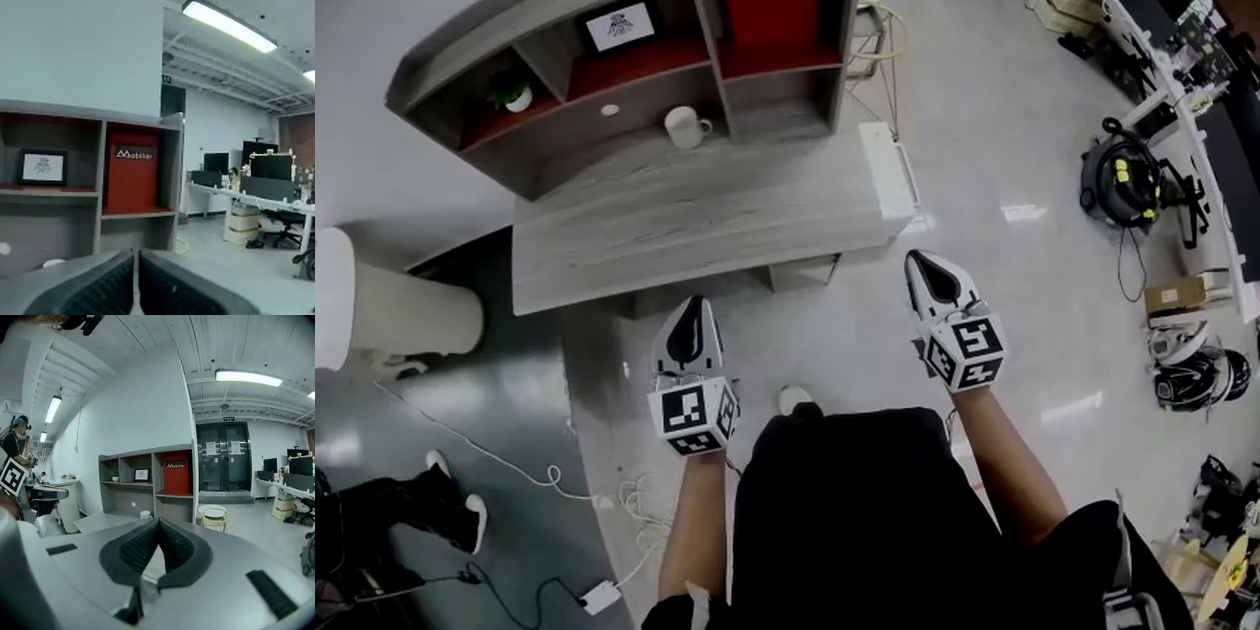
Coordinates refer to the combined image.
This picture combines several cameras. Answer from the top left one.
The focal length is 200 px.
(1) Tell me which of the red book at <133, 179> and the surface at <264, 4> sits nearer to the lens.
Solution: the red book at <133, 179>
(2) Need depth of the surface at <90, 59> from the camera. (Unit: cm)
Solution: 65.0 centimeters
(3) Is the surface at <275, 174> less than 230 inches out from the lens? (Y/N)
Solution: Y
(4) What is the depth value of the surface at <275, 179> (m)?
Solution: 2.275 meters
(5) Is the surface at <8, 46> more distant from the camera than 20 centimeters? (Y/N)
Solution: Y
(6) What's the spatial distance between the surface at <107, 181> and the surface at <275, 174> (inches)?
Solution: 93.3 inches
